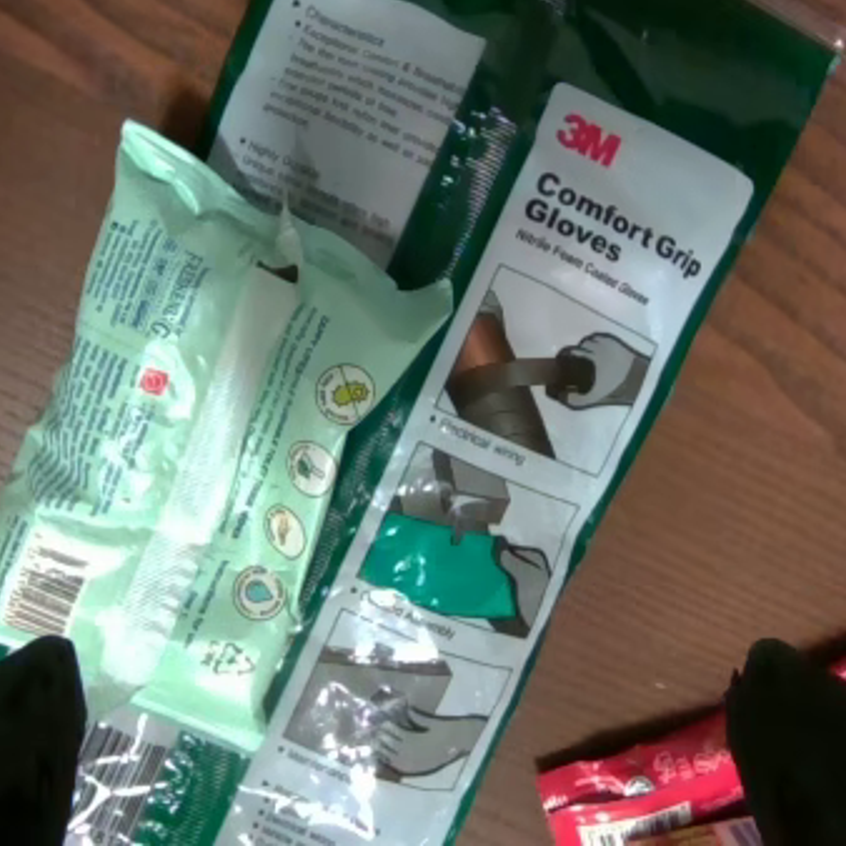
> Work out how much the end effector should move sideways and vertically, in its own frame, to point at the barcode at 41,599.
The in-plane displacement from the gripper axis to the barcode at 41,599 amounts to 3 inches left and 2 inches down.
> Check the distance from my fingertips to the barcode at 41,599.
The gap between the jaw tips and the barcode at 41,599 is about 5 inches.
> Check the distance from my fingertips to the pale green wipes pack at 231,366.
The gap between the jaw tips and the pale green wipes pack at 231,366 is about 4 inches.
